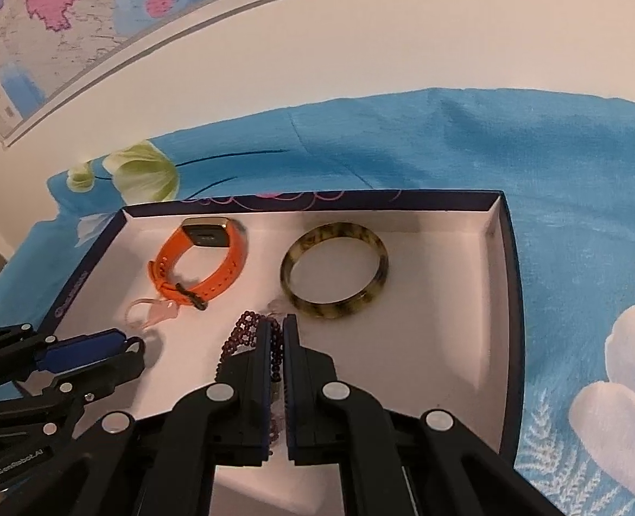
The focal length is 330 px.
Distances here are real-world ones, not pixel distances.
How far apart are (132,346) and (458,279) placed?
0.616 ft

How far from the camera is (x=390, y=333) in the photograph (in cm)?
15.7

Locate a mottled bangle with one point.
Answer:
(332,271)

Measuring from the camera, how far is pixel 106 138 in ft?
1.098

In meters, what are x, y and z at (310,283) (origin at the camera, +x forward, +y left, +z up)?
(0.186, 0.004, -0.014)

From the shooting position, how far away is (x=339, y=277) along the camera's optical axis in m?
0.184

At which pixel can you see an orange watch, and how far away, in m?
(199,263), 0.222 m

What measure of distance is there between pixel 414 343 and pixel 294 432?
0.094m

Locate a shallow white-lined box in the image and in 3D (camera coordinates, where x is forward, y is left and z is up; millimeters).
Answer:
(450, 360), at (140, -62, -47)

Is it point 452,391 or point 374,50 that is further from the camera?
point 374,50

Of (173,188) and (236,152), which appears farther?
(173,188)

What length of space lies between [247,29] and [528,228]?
24.1 cm

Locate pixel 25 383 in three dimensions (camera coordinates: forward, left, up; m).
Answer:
(0.158, 0.206, -0.096)

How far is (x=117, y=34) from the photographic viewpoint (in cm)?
21.9

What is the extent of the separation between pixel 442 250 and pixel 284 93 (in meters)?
0.178

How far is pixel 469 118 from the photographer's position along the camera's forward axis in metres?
0.204

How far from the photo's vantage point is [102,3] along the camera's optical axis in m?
0.191

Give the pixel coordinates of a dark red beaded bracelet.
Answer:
(242, 331)

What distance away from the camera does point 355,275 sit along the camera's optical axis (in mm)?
182

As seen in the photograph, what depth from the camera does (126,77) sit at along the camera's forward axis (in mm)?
260

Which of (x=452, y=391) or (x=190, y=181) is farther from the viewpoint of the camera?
(x=190, y=181)
